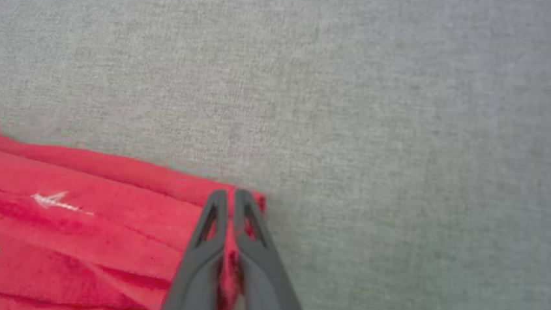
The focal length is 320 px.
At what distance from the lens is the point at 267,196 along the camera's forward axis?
14.0cm

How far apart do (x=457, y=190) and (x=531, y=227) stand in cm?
2.8

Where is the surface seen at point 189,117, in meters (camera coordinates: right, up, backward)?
(-0.043, 0.019, -0.155)

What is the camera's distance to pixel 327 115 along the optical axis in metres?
0.149

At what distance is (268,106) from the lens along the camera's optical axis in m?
0.153

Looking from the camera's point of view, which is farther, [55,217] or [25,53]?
[25,53]

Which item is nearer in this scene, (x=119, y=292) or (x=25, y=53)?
(x=119, y=292)

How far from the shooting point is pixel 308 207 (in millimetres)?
137

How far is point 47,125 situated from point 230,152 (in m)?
0.111

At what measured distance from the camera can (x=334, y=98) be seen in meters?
0.151

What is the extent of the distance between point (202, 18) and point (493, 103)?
0.469 feet

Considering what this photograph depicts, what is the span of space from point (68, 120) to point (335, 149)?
0.469ft

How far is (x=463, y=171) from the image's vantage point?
0.136m

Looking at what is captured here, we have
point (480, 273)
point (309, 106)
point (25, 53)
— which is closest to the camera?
point (480, 273)

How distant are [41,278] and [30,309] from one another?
0.015 meters

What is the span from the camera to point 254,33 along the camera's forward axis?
0.551ft

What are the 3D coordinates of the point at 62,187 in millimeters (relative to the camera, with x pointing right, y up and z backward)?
(-100, -15, -137)

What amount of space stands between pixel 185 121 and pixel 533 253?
5.96 inches

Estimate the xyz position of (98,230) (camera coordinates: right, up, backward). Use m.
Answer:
(-0.081, -0.035, -0.135)

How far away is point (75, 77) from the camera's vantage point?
174 millimetres

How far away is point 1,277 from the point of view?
5.55 inches

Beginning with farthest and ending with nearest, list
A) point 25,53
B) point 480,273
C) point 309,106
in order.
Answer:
point 25,53 > point 309,106 > point 480,273

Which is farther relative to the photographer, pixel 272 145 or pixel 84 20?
pixel 84 20
